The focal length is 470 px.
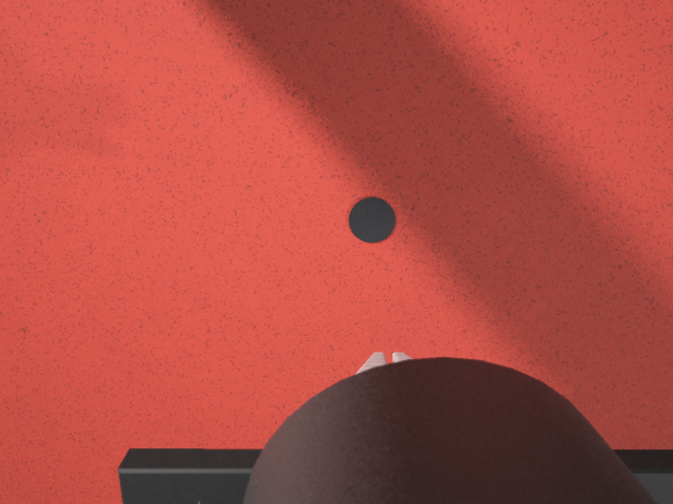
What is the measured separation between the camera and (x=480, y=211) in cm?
23.8

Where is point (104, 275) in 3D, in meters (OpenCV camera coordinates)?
(-0.124, 0.013, 0.252)

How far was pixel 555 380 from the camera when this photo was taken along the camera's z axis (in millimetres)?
267

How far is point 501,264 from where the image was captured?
0.246 metres

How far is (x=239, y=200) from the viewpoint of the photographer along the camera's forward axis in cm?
23.8

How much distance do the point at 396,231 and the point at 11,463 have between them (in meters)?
0.277

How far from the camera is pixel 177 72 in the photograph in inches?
8.67

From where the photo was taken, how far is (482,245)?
24.3cm

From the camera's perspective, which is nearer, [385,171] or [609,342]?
[385,171]

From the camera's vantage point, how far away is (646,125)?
22.4 centimetres

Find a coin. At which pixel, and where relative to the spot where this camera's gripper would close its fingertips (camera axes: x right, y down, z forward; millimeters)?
[371,219], offset (3, -46, 106)

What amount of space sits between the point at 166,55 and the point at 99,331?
15.3 centimetres

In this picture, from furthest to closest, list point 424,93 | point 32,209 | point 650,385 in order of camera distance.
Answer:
point 650,385
point 32,209
point 424,93

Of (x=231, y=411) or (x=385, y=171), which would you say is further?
(x=231, y=411)

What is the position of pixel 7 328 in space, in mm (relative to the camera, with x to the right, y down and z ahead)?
(-184, 43, 263)

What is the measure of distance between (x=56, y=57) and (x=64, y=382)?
6.99 inches

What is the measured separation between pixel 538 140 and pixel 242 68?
0.145m

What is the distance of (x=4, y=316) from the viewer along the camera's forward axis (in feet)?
0.856
